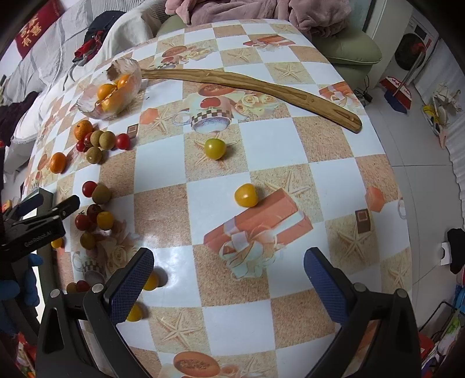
the yellow-orange tomato located at column 107, row 88 → the yellow tomato located at column 246, row 197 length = 30.3 centimeters.
required jaw opening for the yellow tomato located at column 246, row 197 = 2.0 centimeters.
the long wooden stick located at column 298, row 97 range from camera = 19.0 centimeters.
